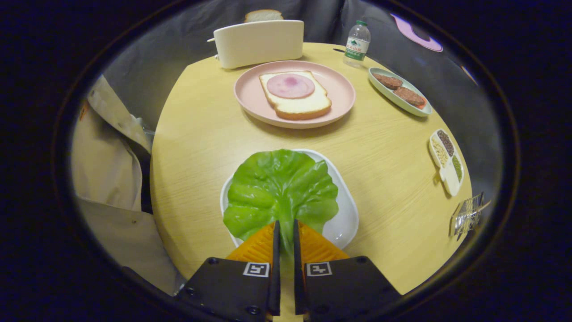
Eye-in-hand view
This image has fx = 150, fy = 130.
- So how far is the spot at x=339, y=72 from the round pink ham slice at x=290, y=86?
1: 21 cm
2: 33 cm
- 1
- Looking at this photo, what's the depth of the green lettuce leaf at x=279, y=187?
1: 15 cm
2: 7 cm
- 1
- From this vantage point, how far off is the round pink ham slice at x=290, y=86?
1: 20 cm
2: 35 cm
3: 109 cm
4: 62 cm
- 1
- If I'm looking through this camera, how far away is the white tray at x=346, y=214?
1: 15 cm
2: 9 cm
- 1
- Which of the two, the spot at x=193, y=92 or the spot at x=305, y=158, is further from the camera?
1: the spot at x=193, y=92
2: the spot at x=305, y=158
- 1
- What's the spatial distance between the pink plate at x=250, y=96 and the white tray at x=346, y=214?
1: 35 cm
2: 51 cm
3: 25 cm
4: 17 cm
- 3
